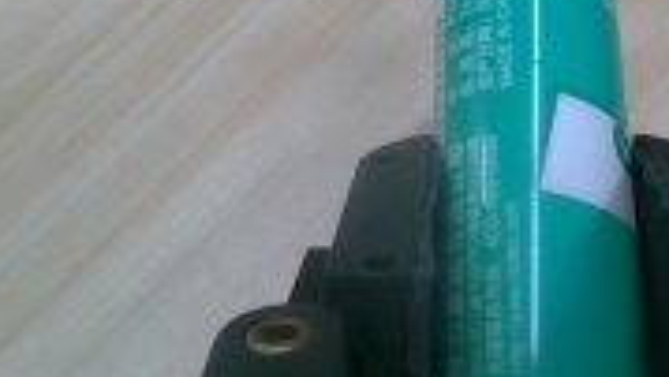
1. Is the green-and-white glue stick seen at (532, 136) more distant from the camera than 2 inches?
Yes.
2. Is the spot at (648, 300) more distant from the camera than 8 inches?
No.
3. Is the spot at (450, 5) more distant from the camera than 2 inches?
Yes.
